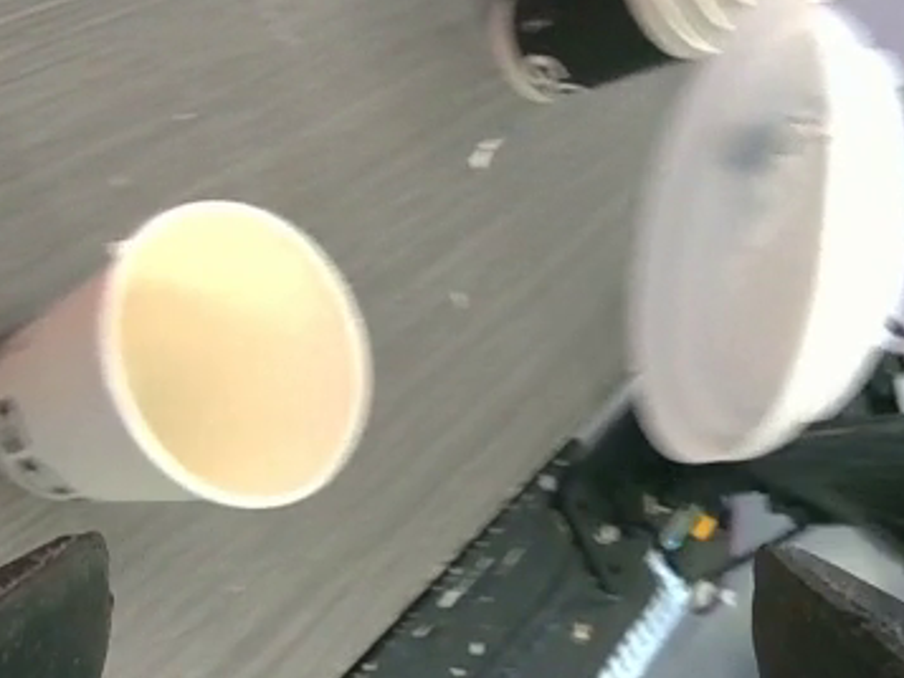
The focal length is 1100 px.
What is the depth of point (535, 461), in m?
0.57
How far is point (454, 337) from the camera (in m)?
0.54
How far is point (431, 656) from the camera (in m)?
0.49
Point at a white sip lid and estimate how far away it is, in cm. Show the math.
Location: (783, 185)
Opposite edges: (707, 462), (842, 13)
Apparent span = sqrt((842 - 707)^2 + (462 - 13)^2) = 469 px
Actual span: about 8.1 cm
Depth = focal length * actual span / apparent span = 1100 * 8.1 / 469 = 19.0 cm
